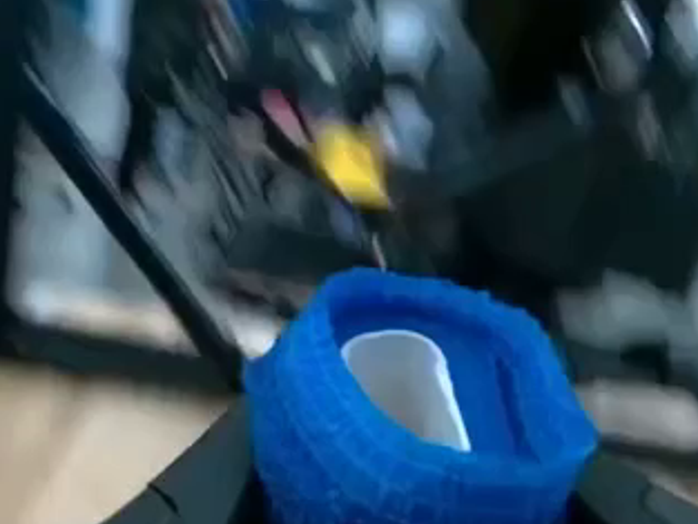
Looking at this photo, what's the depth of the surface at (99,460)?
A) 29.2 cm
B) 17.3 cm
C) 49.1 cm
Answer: C) 49.1 cm
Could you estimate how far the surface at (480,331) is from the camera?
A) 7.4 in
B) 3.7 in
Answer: B) 3.7 in
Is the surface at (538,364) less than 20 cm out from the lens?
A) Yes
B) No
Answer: A) Yes
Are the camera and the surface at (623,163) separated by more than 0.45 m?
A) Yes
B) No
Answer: B) No
